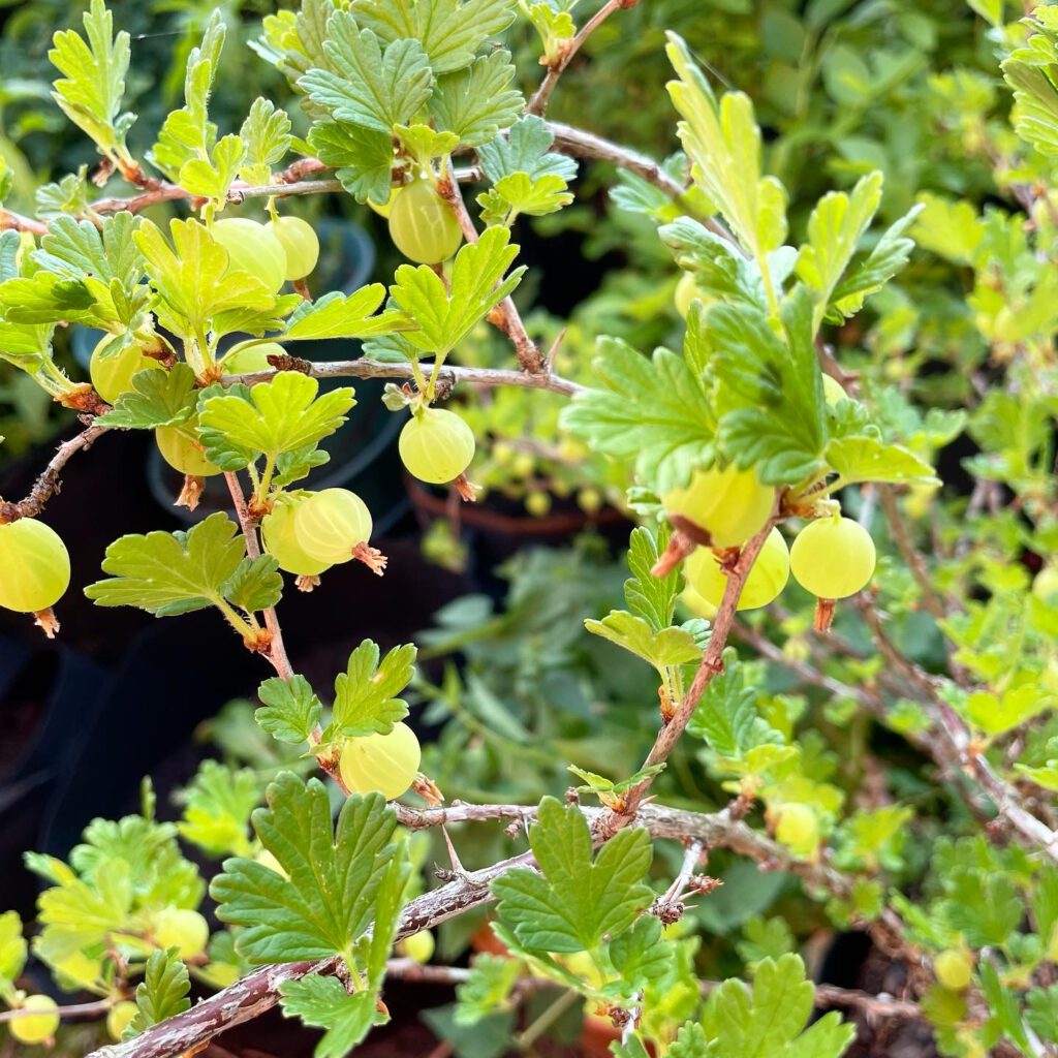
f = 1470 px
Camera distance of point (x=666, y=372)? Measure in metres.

about 0.220 metres

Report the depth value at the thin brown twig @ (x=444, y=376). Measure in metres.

about 0.278 metres

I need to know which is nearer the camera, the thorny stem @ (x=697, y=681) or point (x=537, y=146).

the thorny stem @ (x=697, y=681)

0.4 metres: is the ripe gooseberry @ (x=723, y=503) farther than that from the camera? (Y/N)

N

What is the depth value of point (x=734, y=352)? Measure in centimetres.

about 21.1 centimetres

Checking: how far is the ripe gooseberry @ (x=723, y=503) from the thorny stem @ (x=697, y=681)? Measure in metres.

about 0.040 metres

